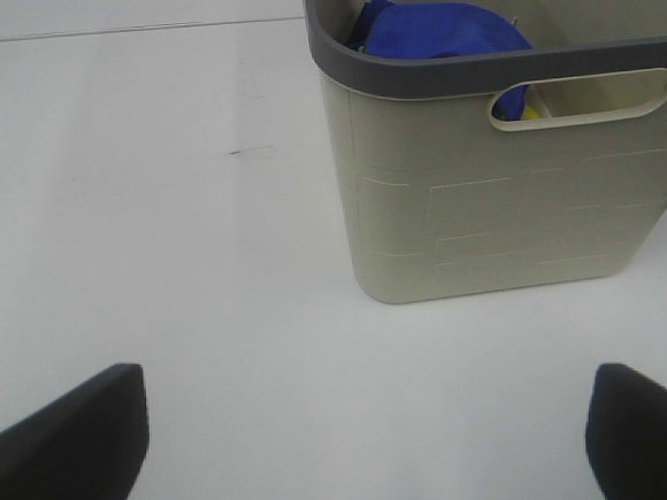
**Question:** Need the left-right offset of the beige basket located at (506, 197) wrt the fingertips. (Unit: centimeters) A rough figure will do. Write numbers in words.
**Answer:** Nine centimetres to the right

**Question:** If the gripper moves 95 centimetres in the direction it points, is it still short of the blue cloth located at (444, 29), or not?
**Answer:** No

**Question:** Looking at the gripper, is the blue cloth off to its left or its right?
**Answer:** Right

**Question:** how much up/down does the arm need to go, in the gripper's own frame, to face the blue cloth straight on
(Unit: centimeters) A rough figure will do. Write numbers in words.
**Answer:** Eight centimetres up

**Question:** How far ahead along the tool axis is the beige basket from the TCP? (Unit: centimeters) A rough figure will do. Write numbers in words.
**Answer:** Twenty-three centimetres

